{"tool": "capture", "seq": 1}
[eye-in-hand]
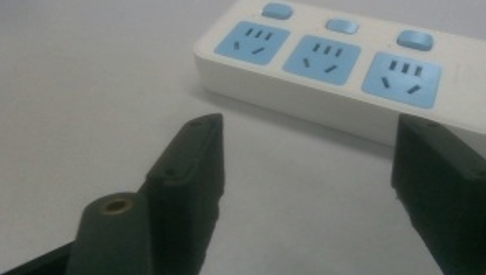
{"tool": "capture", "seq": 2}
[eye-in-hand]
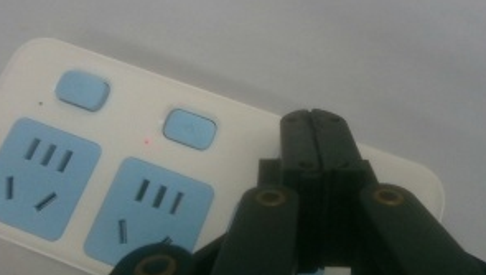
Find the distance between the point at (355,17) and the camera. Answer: 16.6 cm.
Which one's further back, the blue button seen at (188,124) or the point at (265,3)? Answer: The point at (265,3).
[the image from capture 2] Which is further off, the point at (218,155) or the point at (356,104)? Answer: The point at (356,104).
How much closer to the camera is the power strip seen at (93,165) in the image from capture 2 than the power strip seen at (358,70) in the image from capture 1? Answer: 4.8 cm.
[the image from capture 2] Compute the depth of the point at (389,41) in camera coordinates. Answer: 16.2 cm.
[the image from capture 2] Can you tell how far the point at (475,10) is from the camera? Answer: 16.2 cm.
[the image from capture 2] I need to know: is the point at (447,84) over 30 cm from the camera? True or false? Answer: False.
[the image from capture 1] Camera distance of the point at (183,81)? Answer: 23.2 cm.
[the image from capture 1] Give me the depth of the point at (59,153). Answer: 20.6 cm.
